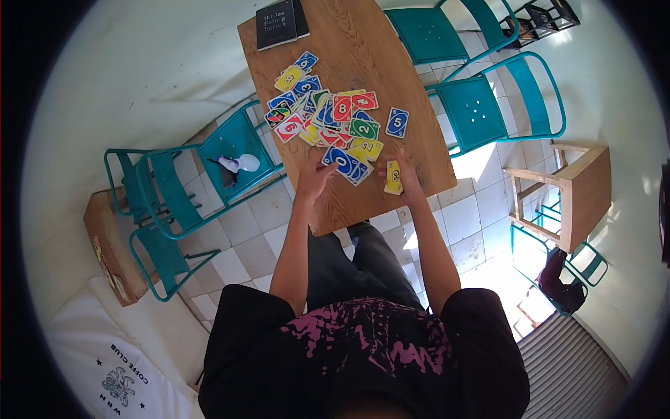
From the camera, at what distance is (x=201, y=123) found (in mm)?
1045

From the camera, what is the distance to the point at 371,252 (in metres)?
0.782

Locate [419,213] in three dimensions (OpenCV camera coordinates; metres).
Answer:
(0.161, 0.004, 0.469)

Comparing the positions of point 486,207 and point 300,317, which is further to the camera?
point 486,207

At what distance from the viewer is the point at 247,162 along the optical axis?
2.586 ft

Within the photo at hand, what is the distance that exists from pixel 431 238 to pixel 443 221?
1031mm

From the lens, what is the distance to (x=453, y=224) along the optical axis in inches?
53.41

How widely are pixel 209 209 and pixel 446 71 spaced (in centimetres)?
191.6

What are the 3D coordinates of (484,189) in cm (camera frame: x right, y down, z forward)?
(97.5, -16.5, 130.9)

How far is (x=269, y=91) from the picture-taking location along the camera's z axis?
0.546 m

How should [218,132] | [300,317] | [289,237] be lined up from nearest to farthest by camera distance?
1. [300,317]
2. [289,237]
3. [218,132]

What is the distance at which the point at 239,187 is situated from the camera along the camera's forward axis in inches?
34.49

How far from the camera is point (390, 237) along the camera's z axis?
1437 mm

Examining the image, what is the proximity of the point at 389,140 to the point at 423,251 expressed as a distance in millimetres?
332

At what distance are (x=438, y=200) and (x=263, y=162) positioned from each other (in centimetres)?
108.8

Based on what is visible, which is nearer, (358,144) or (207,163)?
(358,144)

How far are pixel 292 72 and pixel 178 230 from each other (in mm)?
696

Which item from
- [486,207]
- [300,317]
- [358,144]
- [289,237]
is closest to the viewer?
[300,317]

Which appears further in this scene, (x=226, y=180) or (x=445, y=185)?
(x=226, y=180)

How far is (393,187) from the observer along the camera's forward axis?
1.782ft

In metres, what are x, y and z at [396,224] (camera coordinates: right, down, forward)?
(0.334, 0.084, 1.458)

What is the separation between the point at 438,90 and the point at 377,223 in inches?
38.44

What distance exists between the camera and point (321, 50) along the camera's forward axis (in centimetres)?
51.6
